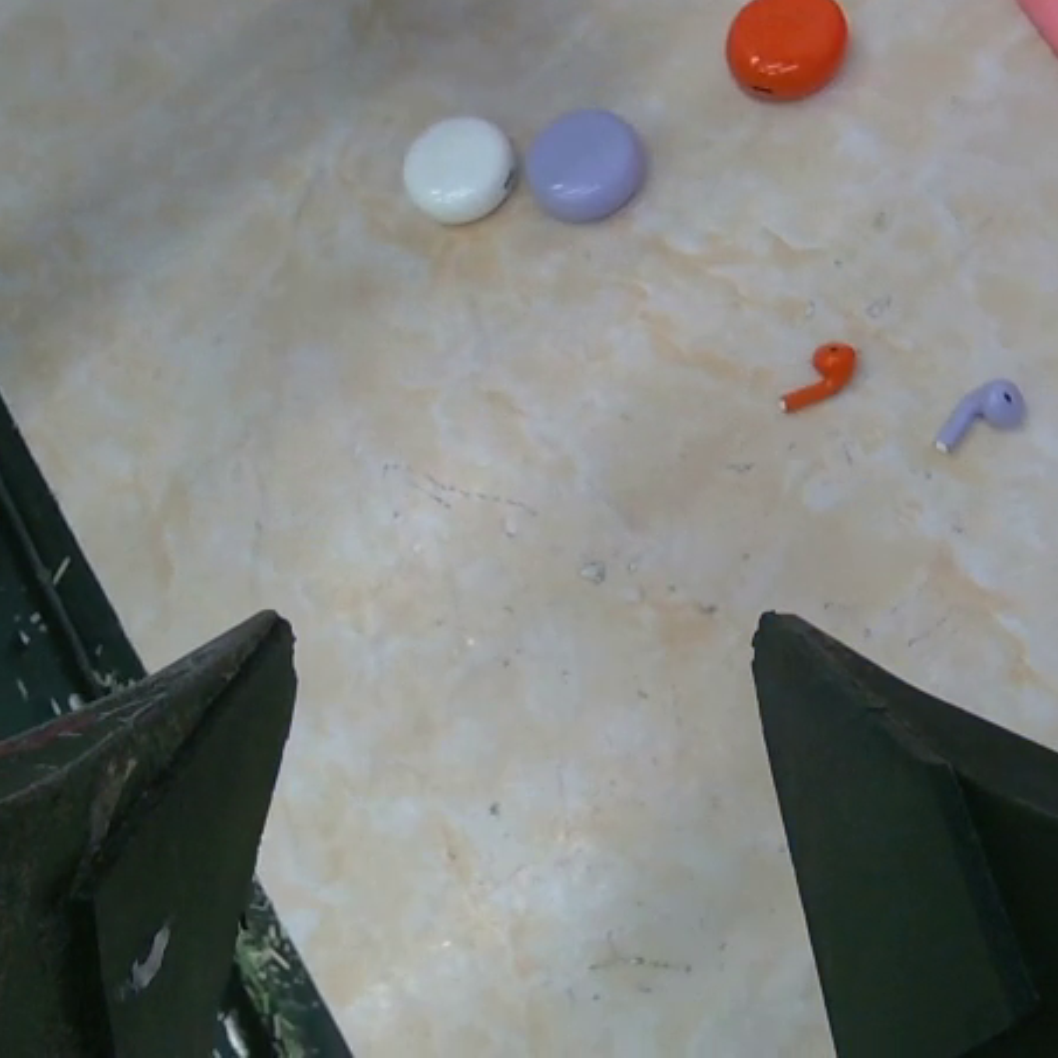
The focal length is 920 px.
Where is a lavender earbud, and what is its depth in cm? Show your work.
Location: (998, 402)
Endpoints: (944, 426), (1020, 397)
Size in the image = sqrt((1020 - 944)^2 + (426 - 397)^2) = 81 px
True size: about 2.6 cm
Distance from the camera = focal length * true size / size in the image = 920 * 2.6 / 81 = 29.5 cm
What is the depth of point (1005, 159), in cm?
35.0
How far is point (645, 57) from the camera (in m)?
0.406
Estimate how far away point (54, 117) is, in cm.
48.5
